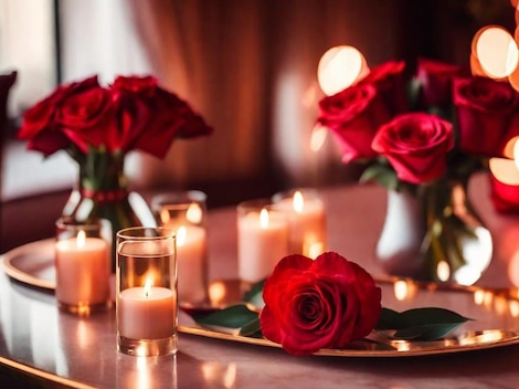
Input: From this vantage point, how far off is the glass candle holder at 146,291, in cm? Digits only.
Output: 141.1
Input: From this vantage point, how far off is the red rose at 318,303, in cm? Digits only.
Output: 134.0
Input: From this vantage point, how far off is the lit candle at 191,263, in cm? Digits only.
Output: 162.6
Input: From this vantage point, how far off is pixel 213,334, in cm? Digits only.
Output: 142.9
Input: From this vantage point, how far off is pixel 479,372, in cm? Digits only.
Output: 134.7
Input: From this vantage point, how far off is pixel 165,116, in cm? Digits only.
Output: 172.2
